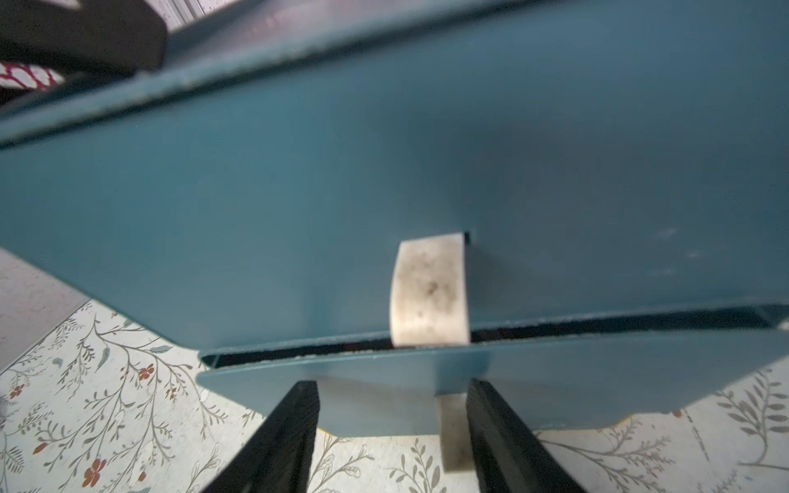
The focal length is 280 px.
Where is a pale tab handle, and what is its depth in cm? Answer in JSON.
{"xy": [428, 305], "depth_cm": 4.6}
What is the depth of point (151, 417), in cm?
25.2
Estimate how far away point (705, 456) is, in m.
0.162
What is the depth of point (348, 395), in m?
0.115
